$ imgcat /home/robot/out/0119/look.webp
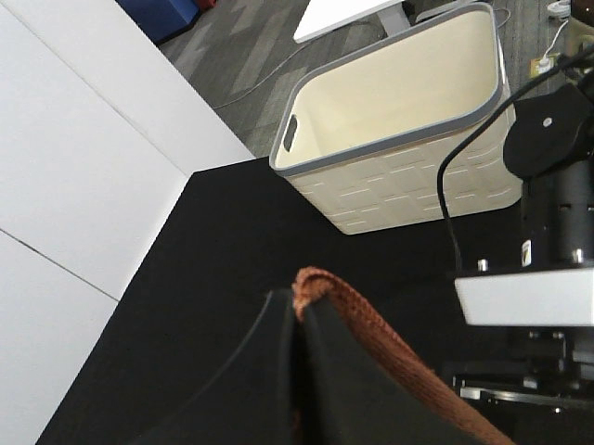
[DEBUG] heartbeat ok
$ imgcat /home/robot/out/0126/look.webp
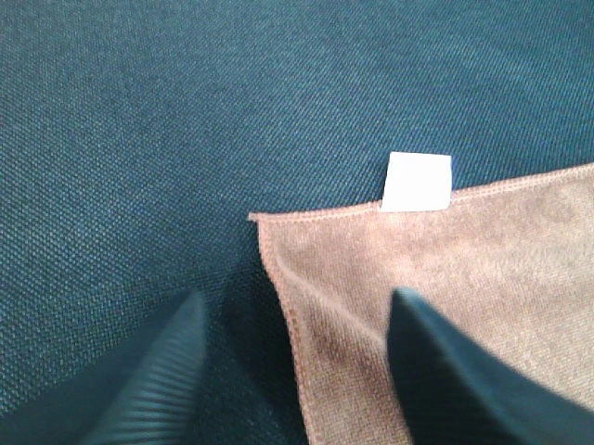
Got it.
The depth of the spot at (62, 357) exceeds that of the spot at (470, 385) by 9.3 centimetres.
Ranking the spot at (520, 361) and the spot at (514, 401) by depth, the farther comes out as the spot at (520, 361).
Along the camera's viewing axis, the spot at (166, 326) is 9.6 centimetres out.
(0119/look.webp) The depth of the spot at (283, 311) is 10.2 centimetres.
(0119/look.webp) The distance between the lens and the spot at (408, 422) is 6.4 centimetres.
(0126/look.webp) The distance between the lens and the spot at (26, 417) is 6.6 centimetres.
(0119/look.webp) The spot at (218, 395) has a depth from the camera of 7.1 centimetres.
